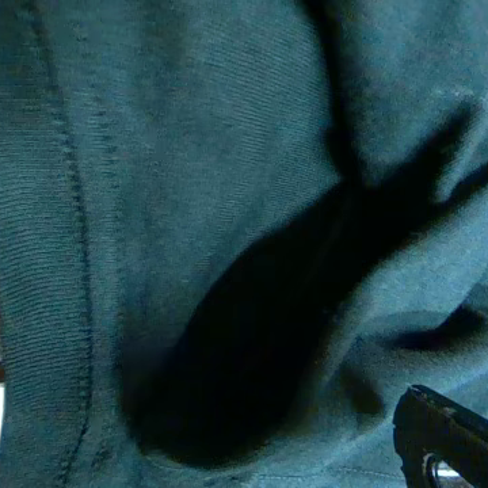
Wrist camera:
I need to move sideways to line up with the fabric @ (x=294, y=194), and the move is 27 millimetres to the right.
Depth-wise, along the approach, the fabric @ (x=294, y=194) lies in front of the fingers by 35 millimetres.
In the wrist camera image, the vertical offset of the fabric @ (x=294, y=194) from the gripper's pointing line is 35 millimetres up.
